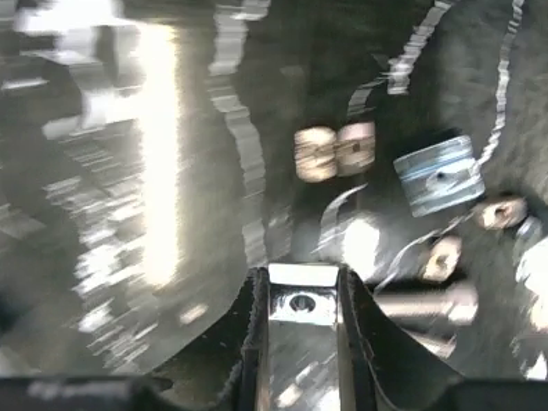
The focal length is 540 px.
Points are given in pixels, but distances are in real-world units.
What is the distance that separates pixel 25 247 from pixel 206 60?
0.093 meters

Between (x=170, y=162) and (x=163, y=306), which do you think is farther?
(x=163, y=306)

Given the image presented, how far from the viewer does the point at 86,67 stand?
0.163m

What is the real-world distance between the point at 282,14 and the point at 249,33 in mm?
11

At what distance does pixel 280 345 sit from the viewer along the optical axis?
195 mm

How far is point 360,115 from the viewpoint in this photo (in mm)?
158

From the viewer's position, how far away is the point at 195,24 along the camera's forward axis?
6.06 inches

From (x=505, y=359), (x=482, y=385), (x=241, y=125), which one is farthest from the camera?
(x=505, y=359)

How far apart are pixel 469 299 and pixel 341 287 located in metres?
0.060

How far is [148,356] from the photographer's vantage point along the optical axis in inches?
8.05

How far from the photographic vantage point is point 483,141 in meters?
0.155

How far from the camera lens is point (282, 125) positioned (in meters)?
0.162

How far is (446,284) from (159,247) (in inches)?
3.78

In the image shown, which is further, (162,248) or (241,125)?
(162,248)

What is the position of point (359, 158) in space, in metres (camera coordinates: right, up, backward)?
(0.026, 0.014, -0.161)

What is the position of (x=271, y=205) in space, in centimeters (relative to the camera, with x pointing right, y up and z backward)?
(0.0, 0.0, -17.3)

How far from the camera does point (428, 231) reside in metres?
0.169

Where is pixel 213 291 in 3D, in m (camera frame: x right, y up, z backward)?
(-0.021, -0.030, -0.189)

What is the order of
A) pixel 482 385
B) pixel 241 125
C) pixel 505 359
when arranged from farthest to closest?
pixel 505 359
pixel 241 125
pixel 482 385

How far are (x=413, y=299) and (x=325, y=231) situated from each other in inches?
1.45

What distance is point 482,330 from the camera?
0.181 meters

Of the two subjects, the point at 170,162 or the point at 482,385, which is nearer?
the point at 482,385

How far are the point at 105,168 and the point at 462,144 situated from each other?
0.110 meters
